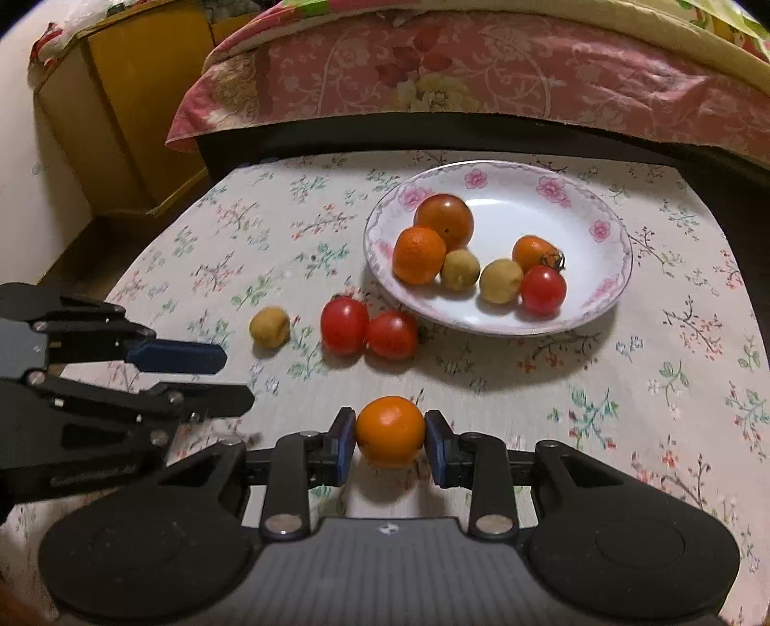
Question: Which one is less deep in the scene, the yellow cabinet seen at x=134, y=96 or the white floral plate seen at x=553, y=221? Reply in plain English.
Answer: The white floral plate is in front.

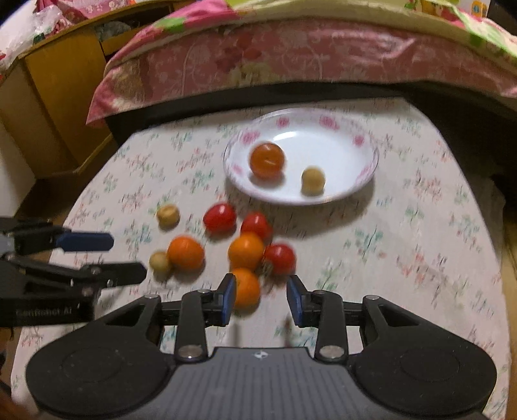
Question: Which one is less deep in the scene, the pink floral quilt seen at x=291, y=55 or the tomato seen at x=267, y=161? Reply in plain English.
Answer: The tomato is in front.

